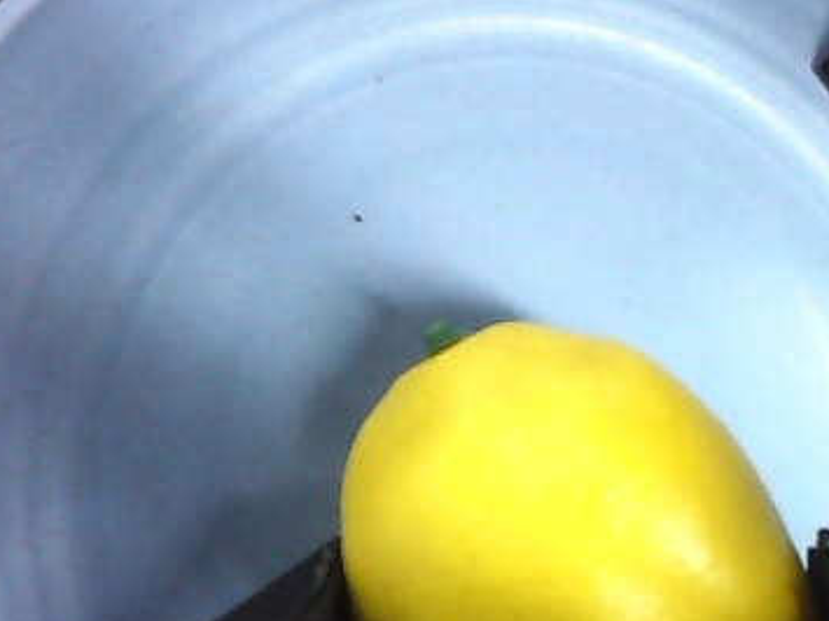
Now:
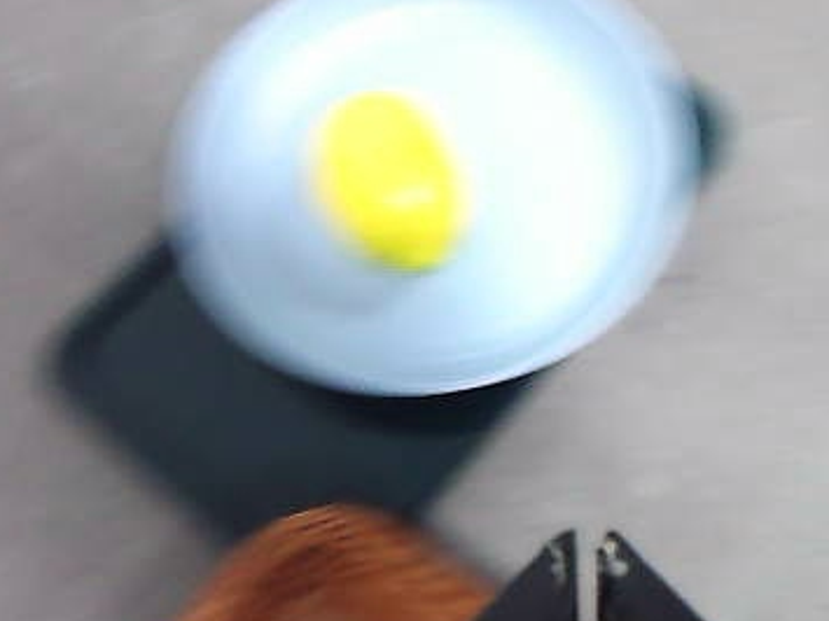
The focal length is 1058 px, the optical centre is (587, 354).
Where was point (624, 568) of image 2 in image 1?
on the gripper
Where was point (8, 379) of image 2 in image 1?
out of view
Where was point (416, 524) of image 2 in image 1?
out of view
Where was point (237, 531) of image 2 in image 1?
out of view
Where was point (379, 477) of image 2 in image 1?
out of view
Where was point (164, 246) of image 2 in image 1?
out of view
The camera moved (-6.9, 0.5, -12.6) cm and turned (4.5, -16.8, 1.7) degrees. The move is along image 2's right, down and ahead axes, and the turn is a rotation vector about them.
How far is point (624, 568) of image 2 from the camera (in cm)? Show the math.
Same point in image 1: it moves with the camera, so can't triangulate
Depth by eye ≈ 11.7 cm
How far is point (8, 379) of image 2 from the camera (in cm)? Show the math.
Same point in image 1: out of view, so can't triangulate
Depth by eye ≈ 44.7 cm
